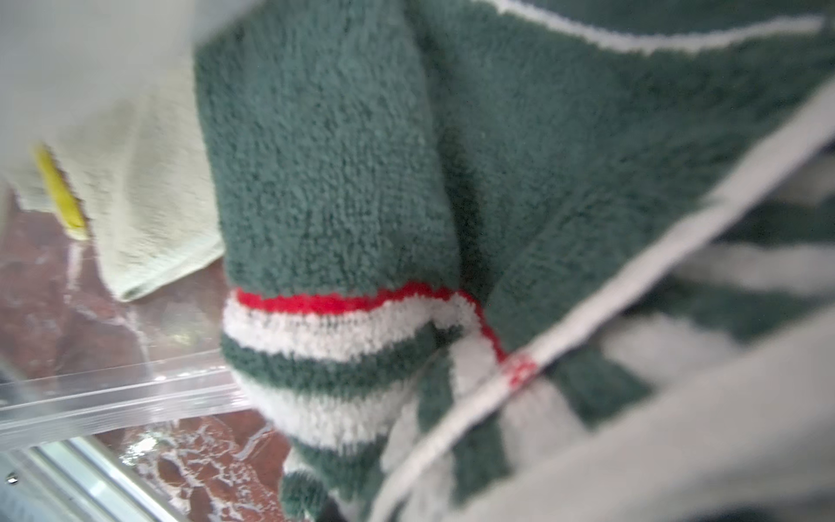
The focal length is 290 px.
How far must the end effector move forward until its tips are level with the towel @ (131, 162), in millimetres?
80 mm in the pointing direction.
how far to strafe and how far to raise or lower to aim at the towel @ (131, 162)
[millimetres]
About 133 mm to the left and 66 mm up.
